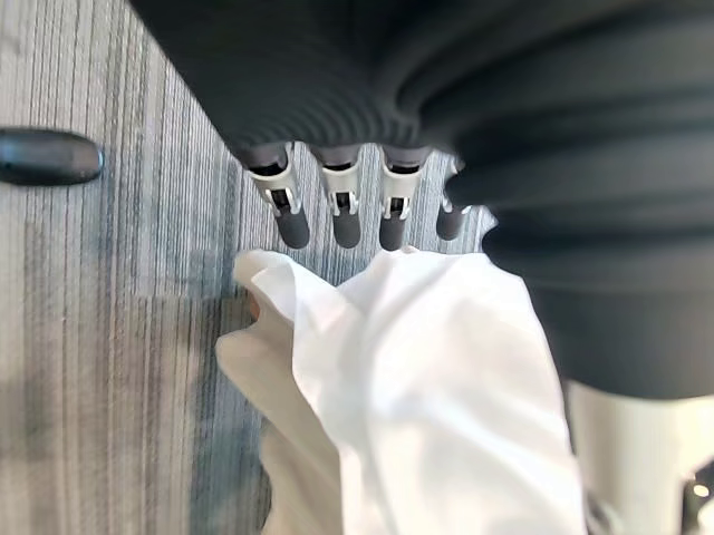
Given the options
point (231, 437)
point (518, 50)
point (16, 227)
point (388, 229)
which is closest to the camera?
point (518, 50)

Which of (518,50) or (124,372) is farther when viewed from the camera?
(124,372)

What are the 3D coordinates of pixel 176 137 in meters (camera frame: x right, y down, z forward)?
(-0.277, -0.206, 0.495)

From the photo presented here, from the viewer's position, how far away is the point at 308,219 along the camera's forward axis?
601mm

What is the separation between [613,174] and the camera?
0.168 feet

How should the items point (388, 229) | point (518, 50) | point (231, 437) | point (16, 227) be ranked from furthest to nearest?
point (231, 437), point (16, 227), point (388, 229), point (518, 50)

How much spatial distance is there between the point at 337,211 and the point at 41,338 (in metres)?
0.520

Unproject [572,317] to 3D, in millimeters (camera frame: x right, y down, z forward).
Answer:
(41, 8, 67)

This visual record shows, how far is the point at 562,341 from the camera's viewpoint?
2.83 inches

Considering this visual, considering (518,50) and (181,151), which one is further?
(181,151)

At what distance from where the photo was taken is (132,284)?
490 mm

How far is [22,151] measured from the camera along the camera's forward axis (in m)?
0.413

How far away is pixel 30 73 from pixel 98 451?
0.518 m

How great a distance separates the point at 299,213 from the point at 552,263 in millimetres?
112

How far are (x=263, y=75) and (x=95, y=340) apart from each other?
560 millimetres

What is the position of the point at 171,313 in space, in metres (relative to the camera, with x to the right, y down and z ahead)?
(-0.298, 0.054, 0.518)

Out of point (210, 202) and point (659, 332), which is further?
point (210, 202)

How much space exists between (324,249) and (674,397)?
22.54 inches

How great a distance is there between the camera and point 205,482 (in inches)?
22.28

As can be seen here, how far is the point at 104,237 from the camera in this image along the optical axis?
0.470 m

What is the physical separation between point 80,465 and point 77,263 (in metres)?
0.288

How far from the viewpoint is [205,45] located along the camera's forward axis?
0.205ft

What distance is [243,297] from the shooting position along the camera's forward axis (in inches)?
22.17
